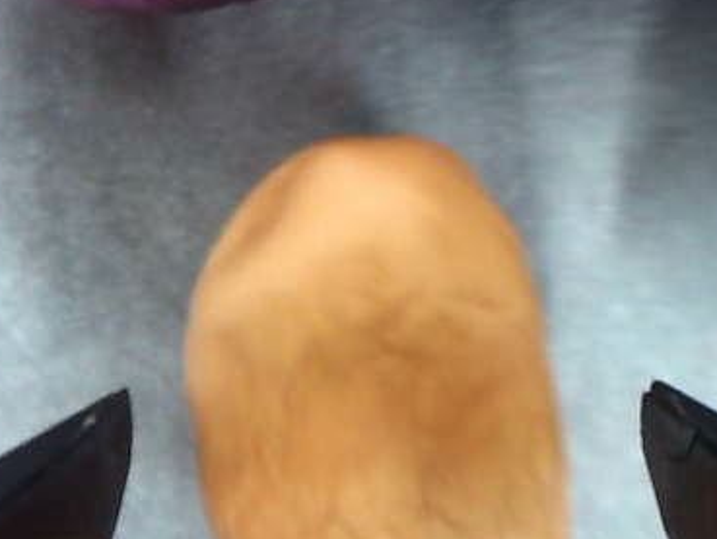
Is the potato seen at (375, 421) at less than 29 cm from the camera? Reply YES or NO.
Answer:
YES.
Tell me the distance from the viewpoint to the spot at (537, 504).
Answer:
It's about 13.1 cm away.
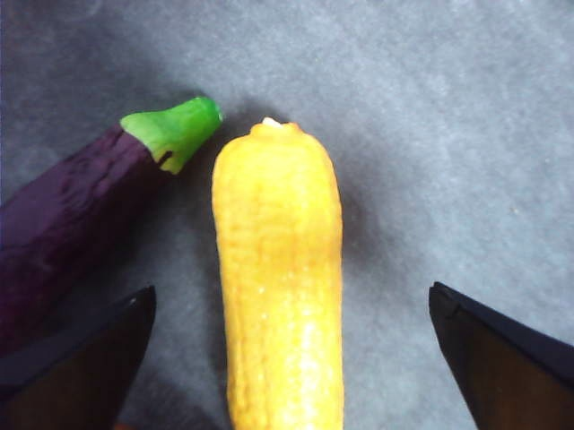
Is the spot at (86, 55) at less than 10 cm from the camera? Reply YES or NO.
Answer:
NO.
Tell me the distance from the viewpoint to the purple eggplant seen at (81, 207).
Answer:
It's about 13.3 cm away.
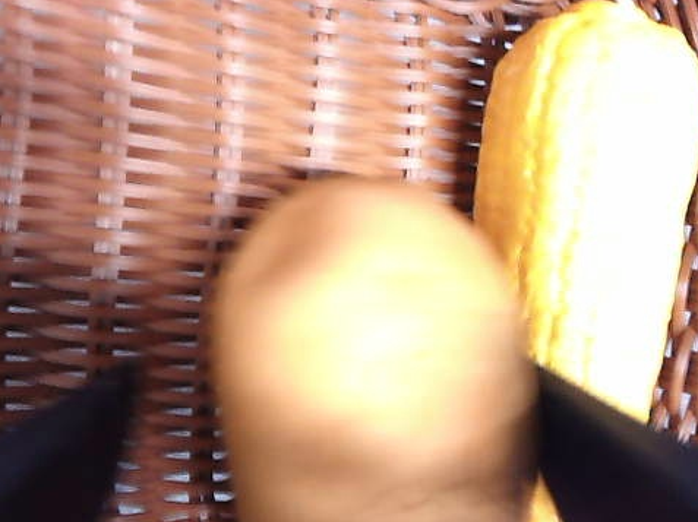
Is the basket floor seen at (69, 113) at less than 7 cm from the camera? Reply YES or NO.
Answer:
NO.
Tell me the distance from the viewpoint to the yellow corn cob seen at (602, 186).
Answer:
It's about 12.6 cm away.
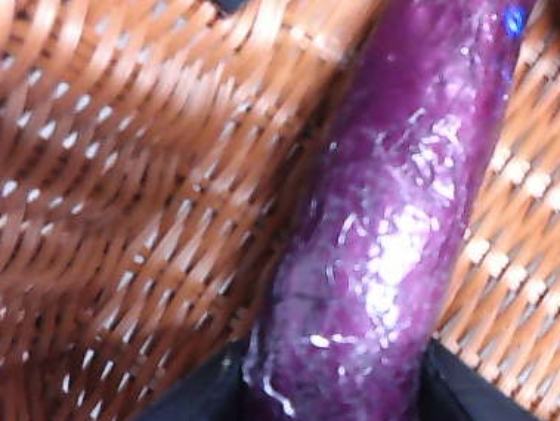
Is the glossy slim purple eggplant seen at (386, 254) at less than 21 cm from the camera? Reply YES or NO.
Answer:
YES.
Tell me the distance from the viewpoint to the spot at (557, 142).
Answer:
It's about 15.3 cm away.
